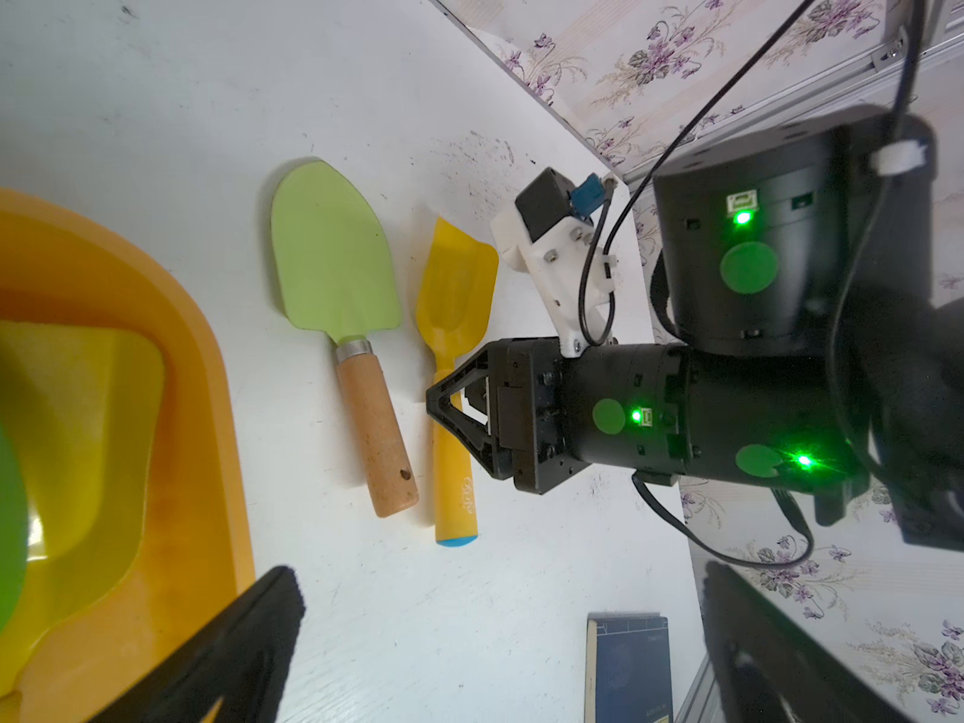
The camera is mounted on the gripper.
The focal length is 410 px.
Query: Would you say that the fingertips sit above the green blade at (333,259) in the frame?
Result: no
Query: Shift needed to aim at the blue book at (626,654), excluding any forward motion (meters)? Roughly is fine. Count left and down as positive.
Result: (-0.12, +0.34)
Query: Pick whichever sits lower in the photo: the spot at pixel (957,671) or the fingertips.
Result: the spot at pixel (957,671)
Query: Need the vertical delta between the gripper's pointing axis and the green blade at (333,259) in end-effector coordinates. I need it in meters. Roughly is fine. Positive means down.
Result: -0.03
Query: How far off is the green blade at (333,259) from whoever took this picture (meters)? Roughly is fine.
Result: 0.23
